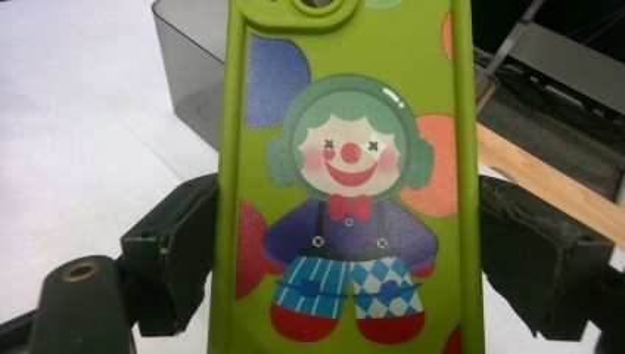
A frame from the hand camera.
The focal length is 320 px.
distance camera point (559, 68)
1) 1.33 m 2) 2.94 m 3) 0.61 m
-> 1) 1.33 m
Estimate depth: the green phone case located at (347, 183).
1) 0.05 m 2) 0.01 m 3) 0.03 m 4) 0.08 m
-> 4) 0.08 m
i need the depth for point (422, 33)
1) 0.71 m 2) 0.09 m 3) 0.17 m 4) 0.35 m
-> 2) 0.09 m
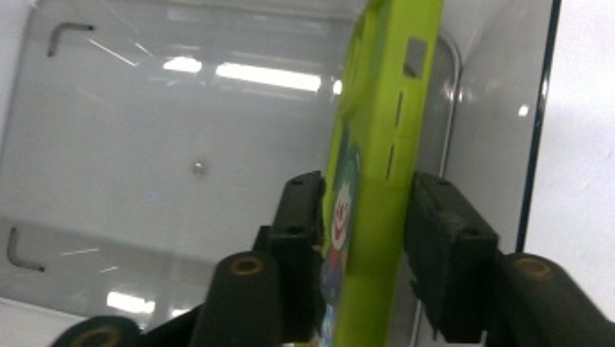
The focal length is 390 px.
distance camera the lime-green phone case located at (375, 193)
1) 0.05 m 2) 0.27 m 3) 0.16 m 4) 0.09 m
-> 4) 0.09 m
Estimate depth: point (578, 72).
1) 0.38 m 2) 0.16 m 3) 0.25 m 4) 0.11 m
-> 2) 0.16 m
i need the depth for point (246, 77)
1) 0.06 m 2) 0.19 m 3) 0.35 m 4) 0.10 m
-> 2) 0.19 m
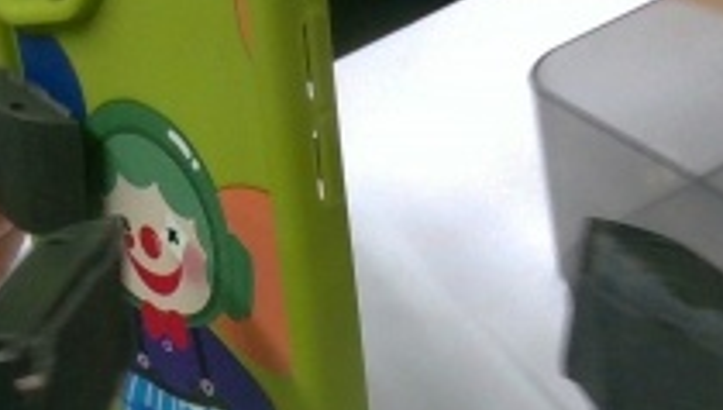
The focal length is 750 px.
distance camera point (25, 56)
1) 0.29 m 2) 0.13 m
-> 2) 0.13 m
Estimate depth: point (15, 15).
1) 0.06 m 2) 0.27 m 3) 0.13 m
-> 3) 0.13 m
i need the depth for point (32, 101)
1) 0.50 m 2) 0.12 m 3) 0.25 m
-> 2) 0.12 m
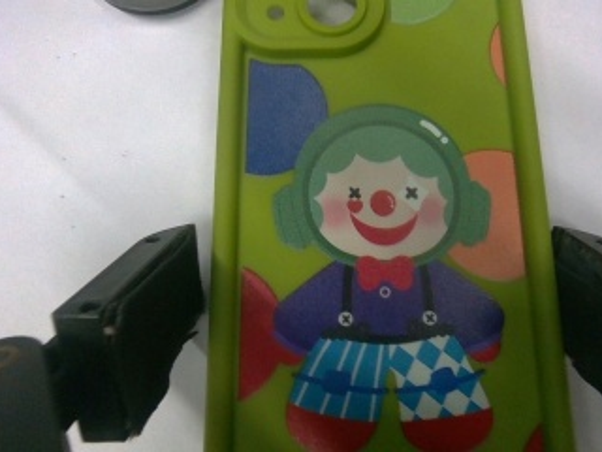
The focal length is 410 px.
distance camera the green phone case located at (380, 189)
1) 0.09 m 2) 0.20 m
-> 1) 0.09 m
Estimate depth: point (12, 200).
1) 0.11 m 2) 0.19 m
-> 1) 0.11 m
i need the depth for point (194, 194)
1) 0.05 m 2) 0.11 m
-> 2) 0.11 m
